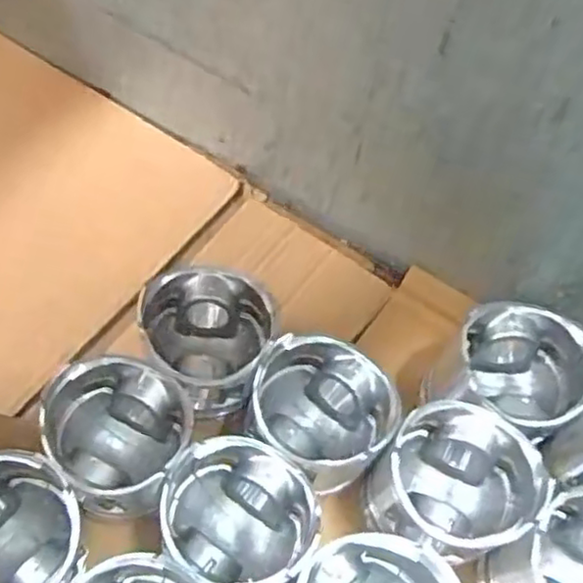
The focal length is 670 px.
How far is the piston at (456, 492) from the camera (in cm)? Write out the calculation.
Opposite edges: (394, 436), (532, 526)
True size ≈ 10.4 cm
Apparent size = √((532 - 394)² + (526 - 436)²) = 165 px
Distance = focal length · true size / apparent size = 670 · 10.4 / 165 = 42.2 cm
